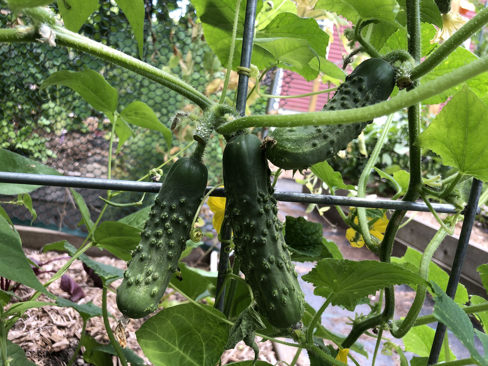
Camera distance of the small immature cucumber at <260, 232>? 20.3 centimetres
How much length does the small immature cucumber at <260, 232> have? 10.1 centimetres
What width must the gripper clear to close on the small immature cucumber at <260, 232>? 2.6 centimetres
